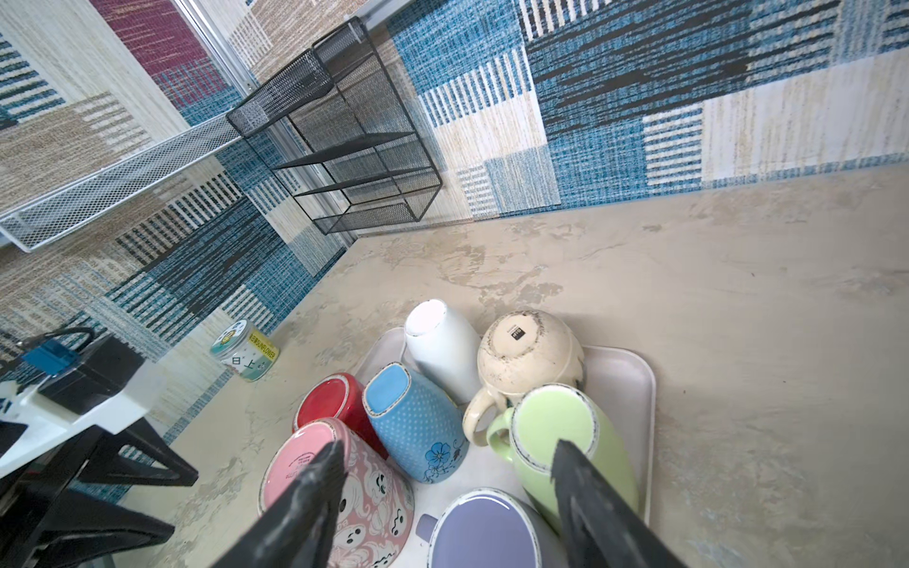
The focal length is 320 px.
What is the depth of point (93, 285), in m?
0.580
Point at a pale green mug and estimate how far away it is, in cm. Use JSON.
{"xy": [556, 412], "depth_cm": 21.7}
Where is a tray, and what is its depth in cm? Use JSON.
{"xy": [620, 389], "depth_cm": 31.2}
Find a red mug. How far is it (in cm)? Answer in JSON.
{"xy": [333, 399], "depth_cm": 35.6}
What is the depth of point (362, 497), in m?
0.266
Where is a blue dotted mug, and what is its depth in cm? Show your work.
Position in the image: (414, 417)
Endpoints: (375, 375), (456, 468)
Size in the image = √((456 − 375)² + (468 − 375)²) = 123 px
True size ≈ 12.0 cm
Depth = focal length × true size / size in the image = 320 × 12.0 / 123 = 31.2 cm
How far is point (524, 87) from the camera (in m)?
0.515
